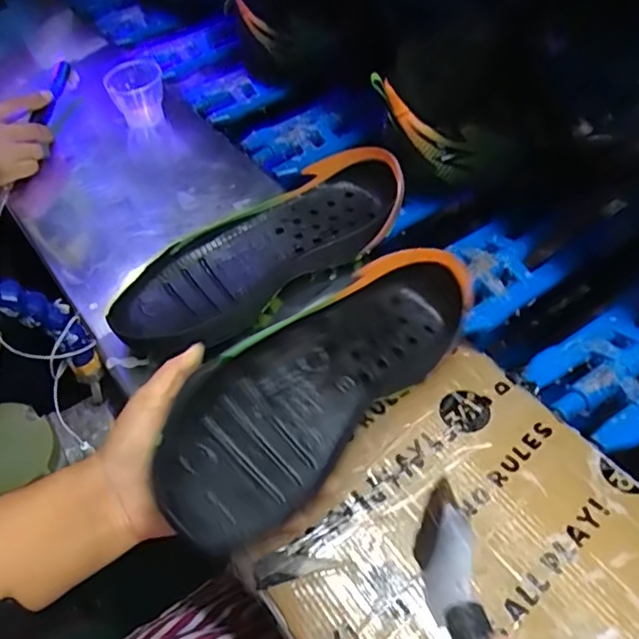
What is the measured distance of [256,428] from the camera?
357mm

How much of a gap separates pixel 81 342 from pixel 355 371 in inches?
8.36

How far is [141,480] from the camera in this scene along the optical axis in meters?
0.31

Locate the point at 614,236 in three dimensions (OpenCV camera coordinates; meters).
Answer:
(0.279, -0.076, 0.604)

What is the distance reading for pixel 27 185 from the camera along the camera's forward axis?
1.976ft

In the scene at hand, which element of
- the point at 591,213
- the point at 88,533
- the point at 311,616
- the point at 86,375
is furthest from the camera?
the point at 591,213

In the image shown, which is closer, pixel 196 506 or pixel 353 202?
pixel 196 506

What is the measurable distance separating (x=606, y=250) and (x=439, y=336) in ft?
0.84

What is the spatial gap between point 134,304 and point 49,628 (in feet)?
0.82

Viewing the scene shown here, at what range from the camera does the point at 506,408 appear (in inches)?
16.72

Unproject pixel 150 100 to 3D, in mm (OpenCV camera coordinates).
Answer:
(-193, -246, 667)

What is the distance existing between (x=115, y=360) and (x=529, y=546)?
0.33 meters

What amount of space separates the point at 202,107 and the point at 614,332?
1.773 feet

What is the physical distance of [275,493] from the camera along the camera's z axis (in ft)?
1.09

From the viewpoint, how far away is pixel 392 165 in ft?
1.75

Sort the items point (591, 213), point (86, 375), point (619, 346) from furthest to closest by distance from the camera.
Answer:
1. point (591, 213)
2. point (619, 346)
3. point (86, 375)

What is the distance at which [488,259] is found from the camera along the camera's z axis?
22.18 inches

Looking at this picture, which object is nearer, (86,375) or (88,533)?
(88,533)

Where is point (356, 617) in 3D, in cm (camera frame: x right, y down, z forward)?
(2.2, 17.8, 33.6)

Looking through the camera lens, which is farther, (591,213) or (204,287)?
(591,213)

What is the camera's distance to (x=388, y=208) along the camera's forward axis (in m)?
0.52

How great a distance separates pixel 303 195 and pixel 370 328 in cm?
17.2

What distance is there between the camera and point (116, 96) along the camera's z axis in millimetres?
647
